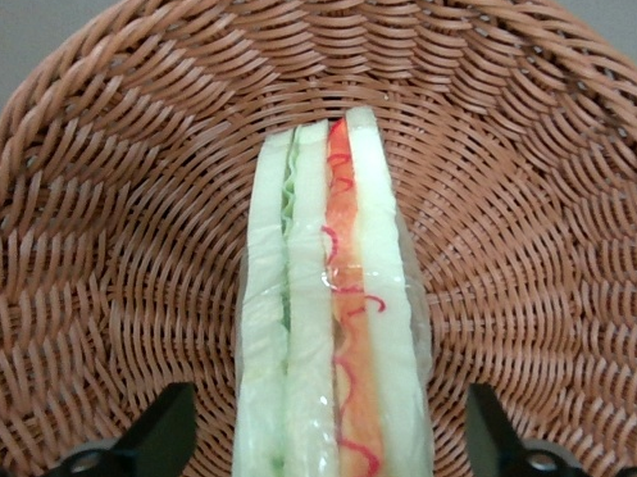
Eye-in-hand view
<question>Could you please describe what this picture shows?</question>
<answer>A wrapped sandwich with pale bread and green and orange-red layers lies in a brown woven basket, with the dark tips of a gripper visible at the bottom edge.</answer>
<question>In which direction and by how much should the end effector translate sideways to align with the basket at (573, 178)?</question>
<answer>right by 0.097m</answer>
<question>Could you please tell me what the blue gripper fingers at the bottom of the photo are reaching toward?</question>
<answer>The gripper fingers are actually black or very dark, not blue, and they sit on either side of the sandwich.</answer>
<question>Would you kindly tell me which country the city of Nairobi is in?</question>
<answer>Kenya.</answer>
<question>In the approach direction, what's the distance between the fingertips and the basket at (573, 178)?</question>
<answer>0.055m</answer>
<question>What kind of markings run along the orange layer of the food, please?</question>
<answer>There are thin, squiggly pinkish-red lines along it.</answer>
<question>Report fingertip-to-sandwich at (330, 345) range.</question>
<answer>0.038m</answer>
